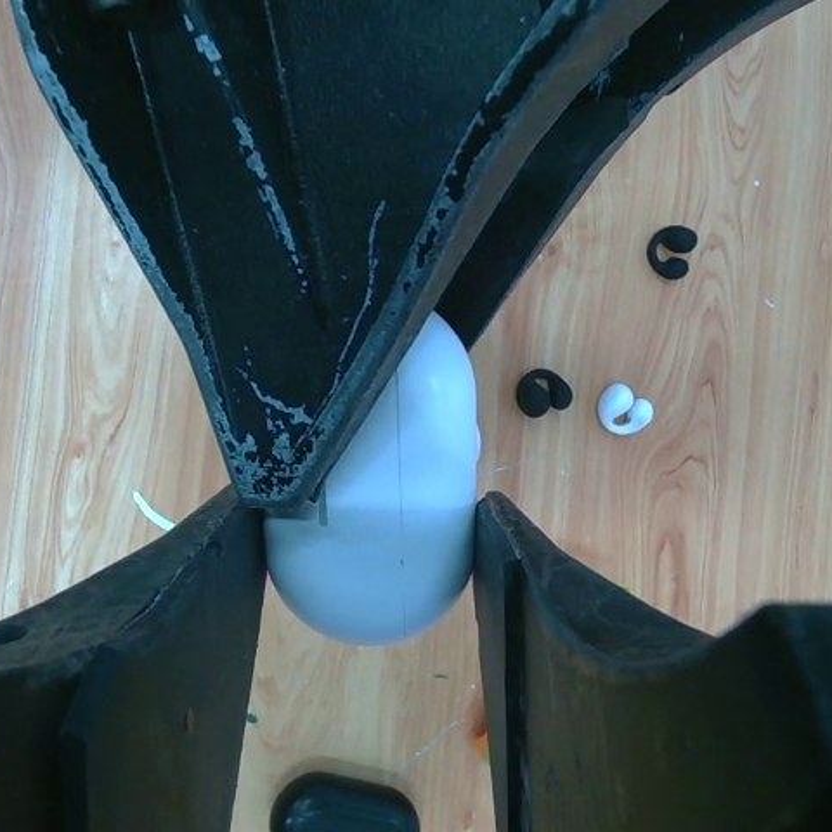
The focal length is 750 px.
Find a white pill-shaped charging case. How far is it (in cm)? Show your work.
Position in the image: (385, 501)
Edge pixels: (307, 625), (476, 416)
Size in pixels = sqrt((476 - 307)^2 + (625 - 416)^2) = 269 px
Actual size: about 4.8 cm
Depth = focal length * actual size / size in pixels = 750 * 4.8 / 269 = 13.4 cm
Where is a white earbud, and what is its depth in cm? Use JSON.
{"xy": [623, 408], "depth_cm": 36.0}
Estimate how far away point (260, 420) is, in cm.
10.9
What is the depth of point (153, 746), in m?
0.08
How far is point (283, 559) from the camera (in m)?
0.13
